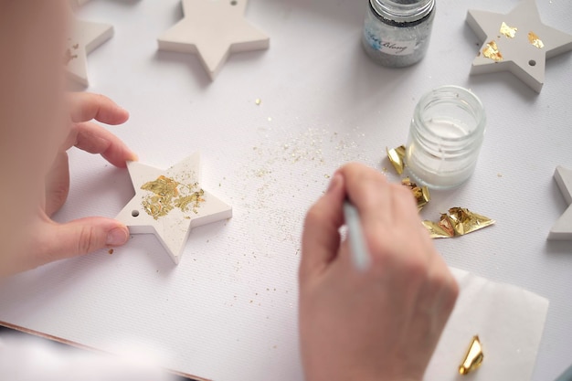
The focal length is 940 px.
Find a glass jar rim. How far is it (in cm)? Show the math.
Pixel: (455, 99)
Edges: (417, 104), (485, 115)
Size in pixels = √((485 - 417)² + (115 - 104)²) = 69 px
Actual size ≈ 4.6 cm
Depth = focal length × actual size / size in pixels = 940 × 4.6 / 69 = 62.7 cm
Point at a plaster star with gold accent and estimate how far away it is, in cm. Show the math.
Pixel: (171, 204)
Edges: (132, 199), (231, 210)
Size in pixels = √((231 - 132)² + (210 - 199)²) = 100 px
Actual size ≈ 6.5 cm
Depth = focal length × actual size / size in pixels = 940 × 6.5 / 100 = 61.1 cm
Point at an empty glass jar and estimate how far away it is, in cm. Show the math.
Pixel: (445, 137)
Edges: (432, 187), (459, 87)
Size in pixels = √((459 - 432)² + (187 - 87)²) = 104 px
Actual size ≈ 6.8 cm
Depth = focal length × actual size / size in pixels = 940 × 6.8 / 104 = 61.5 cm
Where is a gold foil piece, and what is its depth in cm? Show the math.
Pixel: (457, 223)
Edges: (426, 227), (492, 219)
Size in pixels = √((492 - 426)² + (227 - 219)²) = 66 px
Actual size ≈ 4.3 cm
Depth = focal length × actual size / size in pixels = 940 × 4.3 / 66 = 61.2 cm
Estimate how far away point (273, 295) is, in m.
0.586
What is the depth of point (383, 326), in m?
0.487
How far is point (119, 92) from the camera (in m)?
0.667
